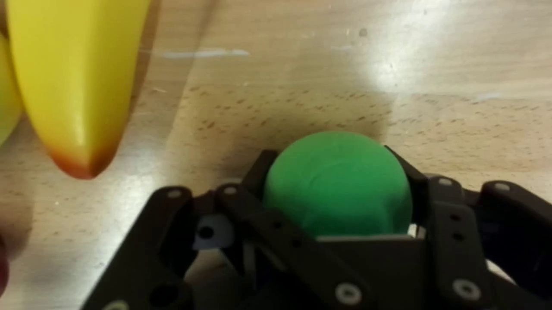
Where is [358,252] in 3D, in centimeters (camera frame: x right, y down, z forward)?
(2.3, 2.7, 8.8)

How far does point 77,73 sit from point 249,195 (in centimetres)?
7.0

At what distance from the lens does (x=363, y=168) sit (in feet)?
0.40

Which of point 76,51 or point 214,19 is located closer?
point 76,51

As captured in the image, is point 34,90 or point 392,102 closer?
point 34,90

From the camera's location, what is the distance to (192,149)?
15.4 cm

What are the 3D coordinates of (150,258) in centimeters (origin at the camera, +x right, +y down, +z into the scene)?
(-3.3, 2.7, 8.4)

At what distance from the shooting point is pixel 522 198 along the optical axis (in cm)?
10.8

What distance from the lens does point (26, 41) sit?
0.10 metres

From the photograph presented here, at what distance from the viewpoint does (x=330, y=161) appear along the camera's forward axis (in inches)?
4.86

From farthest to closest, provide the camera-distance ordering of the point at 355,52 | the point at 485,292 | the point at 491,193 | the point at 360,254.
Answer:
1. the point at 355,52
2. the point at 491,193
3. the point at 360,254
4. the point at 485,292

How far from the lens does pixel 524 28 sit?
0.14 m

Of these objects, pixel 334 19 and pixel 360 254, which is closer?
pixel 360 254

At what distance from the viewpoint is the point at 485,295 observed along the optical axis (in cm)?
6.7

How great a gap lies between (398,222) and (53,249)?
179 millimetres

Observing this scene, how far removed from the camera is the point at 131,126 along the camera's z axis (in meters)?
0.15

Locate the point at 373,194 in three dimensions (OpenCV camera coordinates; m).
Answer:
(0.036, 0.014, 0.117)

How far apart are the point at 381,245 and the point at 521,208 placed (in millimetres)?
53

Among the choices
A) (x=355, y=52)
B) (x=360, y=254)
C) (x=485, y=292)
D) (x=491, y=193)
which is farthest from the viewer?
(x=355, y=52)

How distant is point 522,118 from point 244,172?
146mm

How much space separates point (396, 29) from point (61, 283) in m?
0.23

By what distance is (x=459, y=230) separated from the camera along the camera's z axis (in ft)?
0.29

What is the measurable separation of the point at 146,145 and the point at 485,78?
0.17 metres
